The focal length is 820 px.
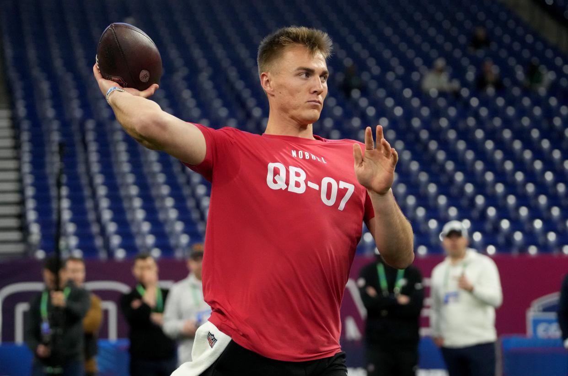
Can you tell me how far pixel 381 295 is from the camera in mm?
7277

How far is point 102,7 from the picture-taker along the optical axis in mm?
20688

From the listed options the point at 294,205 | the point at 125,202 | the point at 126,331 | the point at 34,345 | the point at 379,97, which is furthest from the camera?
the point at 379,97

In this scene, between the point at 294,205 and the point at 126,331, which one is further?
the point at 126,331

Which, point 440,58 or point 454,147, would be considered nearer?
point 454,147

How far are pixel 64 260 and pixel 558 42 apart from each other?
56.0ft

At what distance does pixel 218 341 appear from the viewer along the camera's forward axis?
2.66 metres

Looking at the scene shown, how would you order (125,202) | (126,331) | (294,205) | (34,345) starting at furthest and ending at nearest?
(125,202), (126,331), (34,345), (294,205)

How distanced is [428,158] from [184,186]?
4679 millimetres

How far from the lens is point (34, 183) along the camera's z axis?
13367 mm

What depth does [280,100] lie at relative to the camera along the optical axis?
9.57 feet

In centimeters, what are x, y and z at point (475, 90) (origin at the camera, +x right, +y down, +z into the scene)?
(411, -209, 1767)

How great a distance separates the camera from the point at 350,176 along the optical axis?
286cm

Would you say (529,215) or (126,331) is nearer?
(126,331)

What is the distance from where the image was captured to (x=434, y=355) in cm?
866

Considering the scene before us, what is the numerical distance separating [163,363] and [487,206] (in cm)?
787

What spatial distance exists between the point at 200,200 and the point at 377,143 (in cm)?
1073

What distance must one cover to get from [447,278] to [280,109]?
5016 mm

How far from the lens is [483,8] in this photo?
71.8ft

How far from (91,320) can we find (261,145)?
19.0 feet

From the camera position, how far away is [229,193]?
2725 millimetres

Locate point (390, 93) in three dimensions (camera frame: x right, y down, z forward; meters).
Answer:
(2.25, -1.99, 17.38)

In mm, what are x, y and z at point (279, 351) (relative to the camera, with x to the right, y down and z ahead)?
(-14, 521, 2621)
